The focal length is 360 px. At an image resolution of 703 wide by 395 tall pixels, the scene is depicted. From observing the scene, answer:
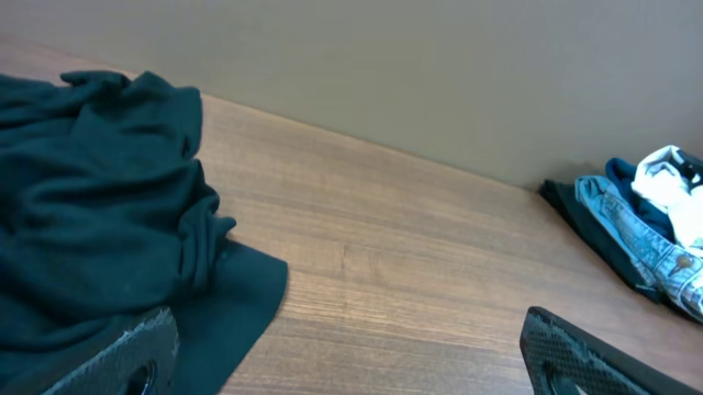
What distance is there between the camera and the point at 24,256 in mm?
194

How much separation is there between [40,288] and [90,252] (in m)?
0.03

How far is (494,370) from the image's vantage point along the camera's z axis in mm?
310

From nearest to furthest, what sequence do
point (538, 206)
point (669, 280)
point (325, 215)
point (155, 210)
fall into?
point (155, 210), point (325, 215), point (669, 280), point (538, 206)

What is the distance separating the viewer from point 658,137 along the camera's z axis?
2.106ft

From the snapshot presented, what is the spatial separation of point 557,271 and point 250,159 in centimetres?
43.7

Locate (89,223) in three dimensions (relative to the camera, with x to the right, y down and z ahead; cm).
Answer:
(-16.2, 1.5, 21.8)

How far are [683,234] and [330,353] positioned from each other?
0.54 m

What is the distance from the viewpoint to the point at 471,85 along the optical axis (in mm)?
568

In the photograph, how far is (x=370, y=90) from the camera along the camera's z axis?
0.57m

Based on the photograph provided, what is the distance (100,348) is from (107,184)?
0.21 meters

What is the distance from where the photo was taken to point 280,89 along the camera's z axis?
55.9cm

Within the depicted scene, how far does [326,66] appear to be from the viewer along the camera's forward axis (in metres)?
0.54

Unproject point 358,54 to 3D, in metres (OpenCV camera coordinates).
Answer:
(0.010, -0.215, 0.531)

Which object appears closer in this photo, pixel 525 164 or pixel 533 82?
pixel 533 82

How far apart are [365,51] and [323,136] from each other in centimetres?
14.5

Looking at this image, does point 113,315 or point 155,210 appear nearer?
point 113,315

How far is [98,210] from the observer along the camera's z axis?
0.758 ft

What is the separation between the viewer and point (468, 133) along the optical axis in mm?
621

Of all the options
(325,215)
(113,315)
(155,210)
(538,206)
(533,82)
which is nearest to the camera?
(113,315)

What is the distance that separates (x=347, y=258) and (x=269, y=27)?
0.35m

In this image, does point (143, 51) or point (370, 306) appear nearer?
point (370, 306)

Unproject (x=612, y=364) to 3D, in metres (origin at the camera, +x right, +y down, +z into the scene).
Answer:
(0.047, 0.030, 0.064)
